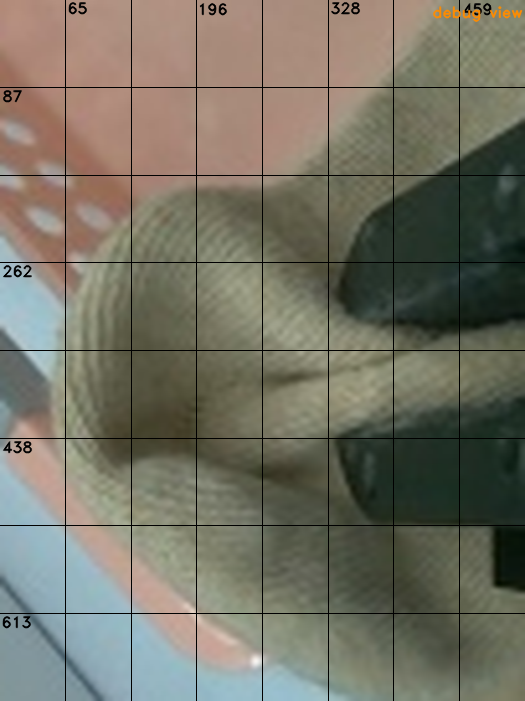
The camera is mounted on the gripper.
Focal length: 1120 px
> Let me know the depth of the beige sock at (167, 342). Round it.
0.12 metres
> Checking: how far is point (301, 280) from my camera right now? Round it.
0.12 metres
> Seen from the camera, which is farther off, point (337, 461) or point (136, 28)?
point (136, 28)
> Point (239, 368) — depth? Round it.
0.12 metres
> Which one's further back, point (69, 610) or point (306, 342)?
point (69, 610)
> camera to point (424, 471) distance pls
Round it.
0.09 metres
